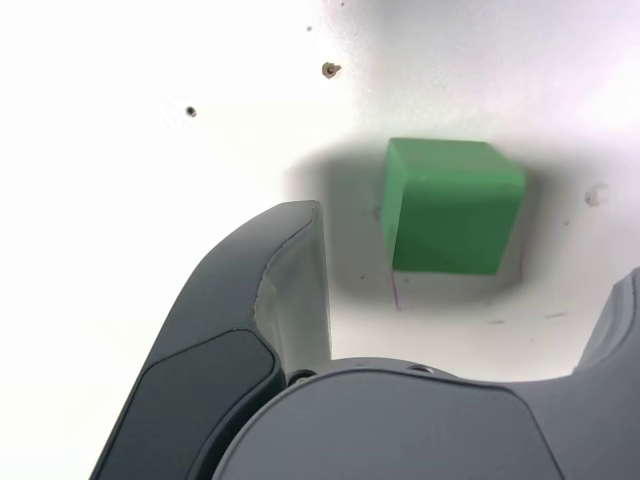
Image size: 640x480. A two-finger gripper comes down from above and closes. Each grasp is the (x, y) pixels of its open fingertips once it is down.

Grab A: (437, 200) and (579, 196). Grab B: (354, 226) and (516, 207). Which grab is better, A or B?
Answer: B

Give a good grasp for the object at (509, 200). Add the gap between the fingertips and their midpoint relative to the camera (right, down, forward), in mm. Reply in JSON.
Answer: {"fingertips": [[385, 250], [498, 127]], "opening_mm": 68, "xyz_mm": [50, -19, 163]}

